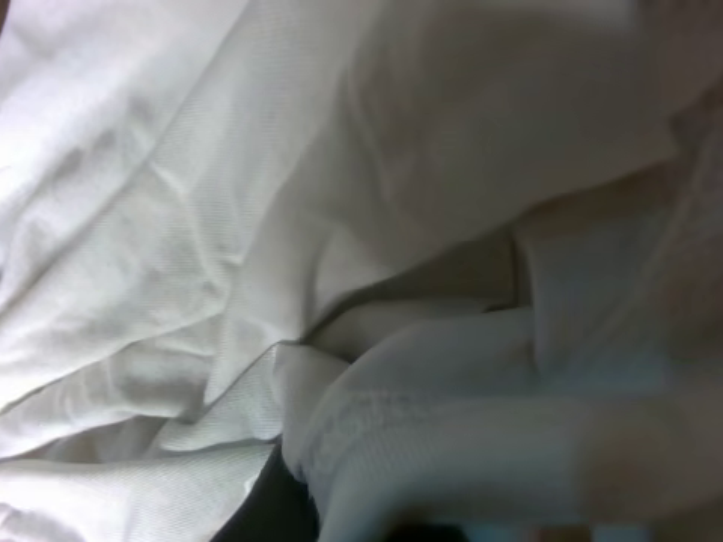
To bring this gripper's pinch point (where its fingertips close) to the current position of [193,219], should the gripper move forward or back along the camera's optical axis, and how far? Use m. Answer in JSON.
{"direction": "forward", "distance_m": 0.019}

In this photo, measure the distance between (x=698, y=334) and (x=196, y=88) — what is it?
10.5 cm

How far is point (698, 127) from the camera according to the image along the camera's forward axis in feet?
0.23

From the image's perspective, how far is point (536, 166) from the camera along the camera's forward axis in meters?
0.08

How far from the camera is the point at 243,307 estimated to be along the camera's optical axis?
0.12 meters

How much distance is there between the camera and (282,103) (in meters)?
0.10

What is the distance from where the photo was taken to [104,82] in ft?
0.39

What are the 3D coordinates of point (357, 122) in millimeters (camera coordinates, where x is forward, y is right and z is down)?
(91, -1, -28)

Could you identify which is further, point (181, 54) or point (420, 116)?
point (181, 54)

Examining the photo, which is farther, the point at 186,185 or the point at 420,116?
the point at 186,185

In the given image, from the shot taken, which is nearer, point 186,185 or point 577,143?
point 577,143

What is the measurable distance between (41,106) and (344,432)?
12.1 cm

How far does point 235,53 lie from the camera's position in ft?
0.32

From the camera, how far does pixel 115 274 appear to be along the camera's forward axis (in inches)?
5.14

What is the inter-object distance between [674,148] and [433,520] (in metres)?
0.06

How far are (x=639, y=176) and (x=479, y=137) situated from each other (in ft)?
0.08

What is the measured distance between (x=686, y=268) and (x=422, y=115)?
47 mm

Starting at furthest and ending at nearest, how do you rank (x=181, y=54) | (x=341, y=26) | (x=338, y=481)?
(x=181, y=54) > (x=341, y=26) > (x=338, y=481)

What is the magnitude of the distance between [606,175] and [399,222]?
35 millimetres

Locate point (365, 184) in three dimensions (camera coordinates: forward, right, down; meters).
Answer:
(0.094, 0.001, -0.017)

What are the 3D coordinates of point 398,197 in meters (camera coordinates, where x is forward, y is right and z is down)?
(0.092, 0.007, -0.014)

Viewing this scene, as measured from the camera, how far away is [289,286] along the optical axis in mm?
107

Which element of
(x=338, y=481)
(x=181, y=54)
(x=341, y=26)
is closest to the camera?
(x=338, y=481)

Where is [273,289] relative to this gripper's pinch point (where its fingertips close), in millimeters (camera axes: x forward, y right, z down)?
(14, -16, -30)

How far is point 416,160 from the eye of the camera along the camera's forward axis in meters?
0.09

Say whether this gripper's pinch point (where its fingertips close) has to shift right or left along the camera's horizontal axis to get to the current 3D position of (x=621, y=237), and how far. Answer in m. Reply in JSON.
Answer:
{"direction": "right", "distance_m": 0.044}

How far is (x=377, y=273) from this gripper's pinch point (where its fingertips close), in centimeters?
3.5
